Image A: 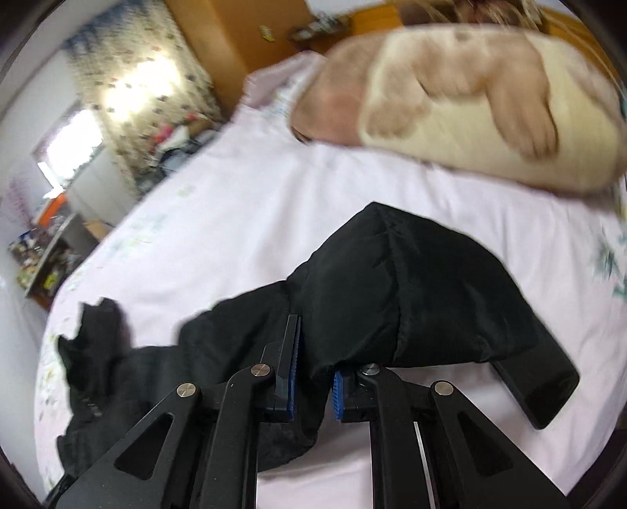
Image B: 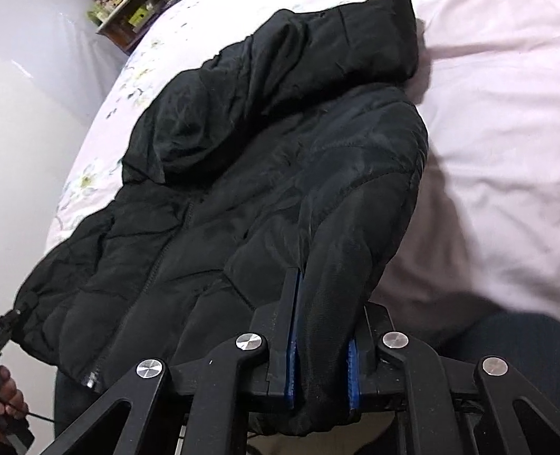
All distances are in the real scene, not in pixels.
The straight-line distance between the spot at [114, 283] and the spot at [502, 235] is 34.9 cm.
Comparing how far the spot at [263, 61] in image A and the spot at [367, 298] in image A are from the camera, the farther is the spot at [263, 61] in image A.
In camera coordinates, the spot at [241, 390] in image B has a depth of 6.9 cm.
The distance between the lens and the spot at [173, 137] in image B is 34.0 cm.
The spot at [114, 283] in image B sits 29.6 cm from the camera.
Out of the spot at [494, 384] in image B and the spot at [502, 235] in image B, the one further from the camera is the spot at [502, 235] in image B.
